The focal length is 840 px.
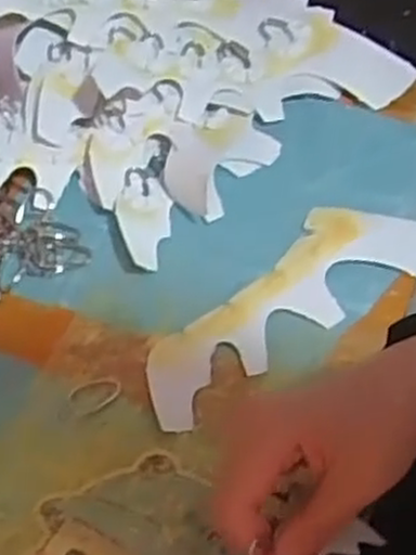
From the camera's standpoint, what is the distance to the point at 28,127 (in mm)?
608

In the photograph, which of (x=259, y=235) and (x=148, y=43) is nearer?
(x=259, y=235)

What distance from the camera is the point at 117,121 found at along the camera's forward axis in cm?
61.5

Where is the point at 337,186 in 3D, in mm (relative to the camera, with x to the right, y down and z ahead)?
(91, -62, 600)

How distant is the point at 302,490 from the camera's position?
0.380 m

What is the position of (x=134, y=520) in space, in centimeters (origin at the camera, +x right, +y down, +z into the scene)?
(-4.2, 13.9, 47.0)

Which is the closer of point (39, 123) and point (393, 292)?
point (393, 292)

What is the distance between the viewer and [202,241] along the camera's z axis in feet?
1.889

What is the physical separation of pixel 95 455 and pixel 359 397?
18.8cm

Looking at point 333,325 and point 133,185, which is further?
point 133,185

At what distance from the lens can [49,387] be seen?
0.521 metres

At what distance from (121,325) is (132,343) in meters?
0.016

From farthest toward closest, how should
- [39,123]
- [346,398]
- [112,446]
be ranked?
[39,123] > [112,446] > [346,398]

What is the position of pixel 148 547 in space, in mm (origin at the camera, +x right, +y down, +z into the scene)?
(-34, 152, 461)

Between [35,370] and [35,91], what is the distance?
0.210 meters

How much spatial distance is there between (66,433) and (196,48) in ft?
1.005

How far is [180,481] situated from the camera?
1.569 ft

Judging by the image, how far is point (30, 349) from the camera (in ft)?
1.762

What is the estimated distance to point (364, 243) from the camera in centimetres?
56.2

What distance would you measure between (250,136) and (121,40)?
113 mm

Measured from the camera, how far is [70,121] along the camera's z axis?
2.012ft

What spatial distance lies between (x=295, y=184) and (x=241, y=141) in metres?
0.052

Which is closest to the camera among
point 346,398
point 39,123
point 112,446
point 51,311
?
point 346,398
